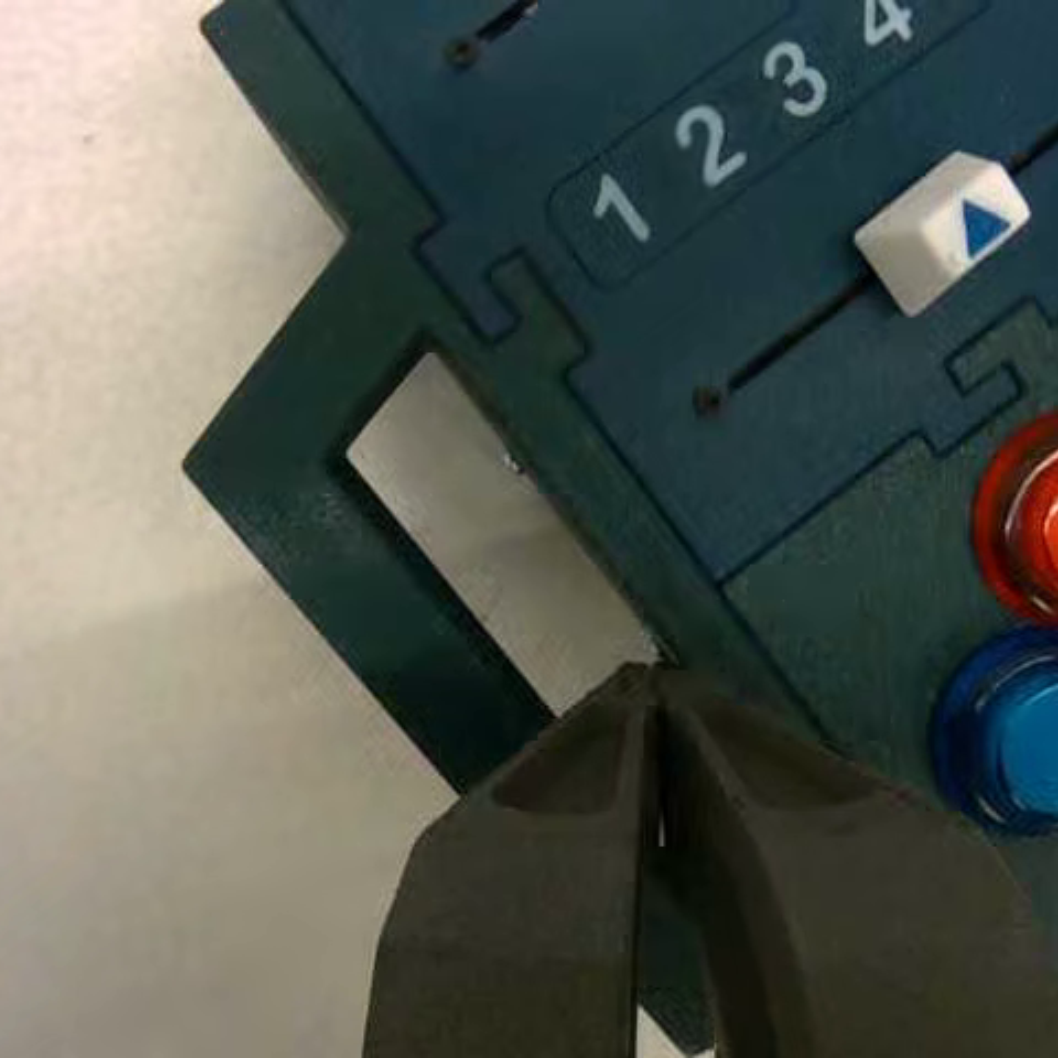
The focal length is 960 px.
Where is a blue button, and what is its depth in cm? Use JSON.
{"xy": [1028, 737], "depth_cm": 13.4}
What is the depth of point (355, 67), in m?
0.119
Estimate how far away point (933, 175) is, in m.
0.126
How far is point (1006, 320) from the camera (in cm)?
13.5
